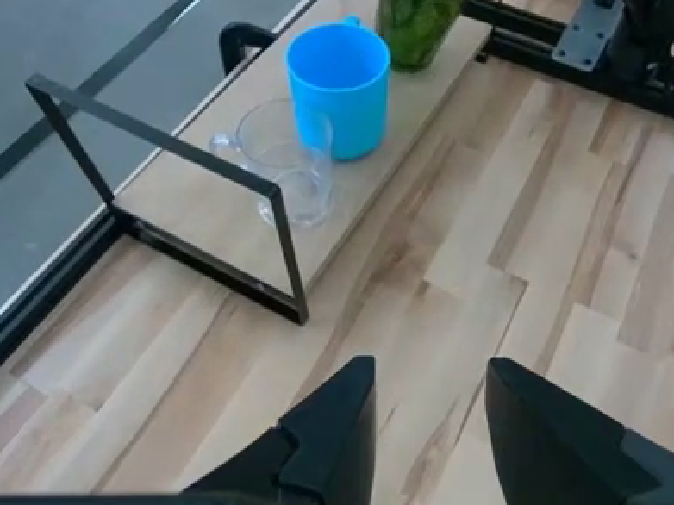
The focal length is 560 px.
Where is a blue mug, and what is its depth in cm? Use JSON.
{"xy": [337, 54], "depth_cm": 54.2}
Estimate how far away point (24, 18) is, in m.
2.118
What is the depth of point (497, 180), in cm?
60.5
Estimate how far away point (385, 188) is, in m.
0.596
